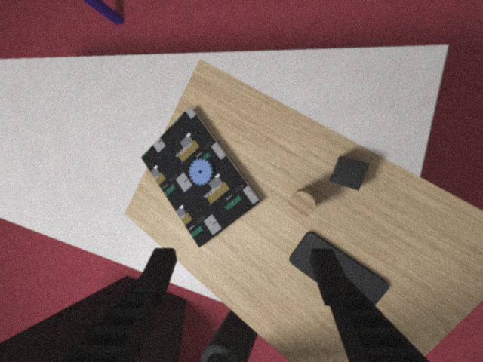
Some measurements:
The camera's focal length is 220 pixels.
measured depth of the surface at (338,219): 379 mm
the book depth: 455 mm
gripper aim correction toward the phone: 177 mm to the right, 214 mm down
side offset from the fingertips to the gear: 90 mm to the left
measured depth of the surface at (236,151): 437 mm
